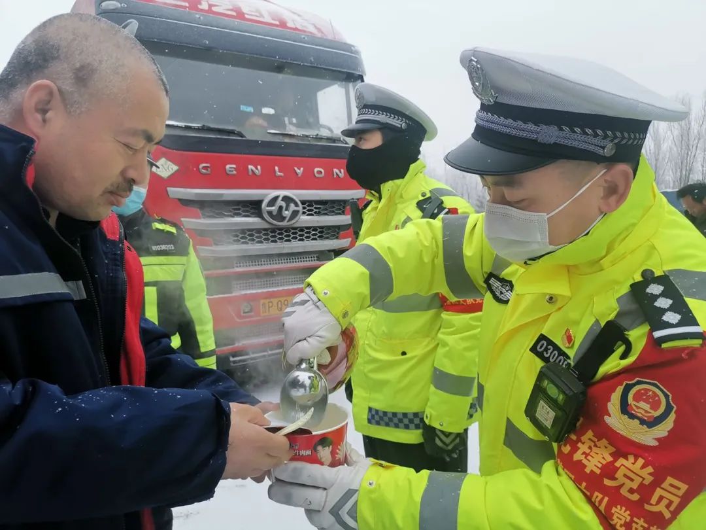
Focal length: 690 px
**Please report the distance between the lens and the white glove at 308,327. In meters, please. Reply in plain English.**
The depth is 1.01 m.

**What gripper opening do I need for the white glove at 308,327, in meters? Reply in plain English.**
About 0.10 m.

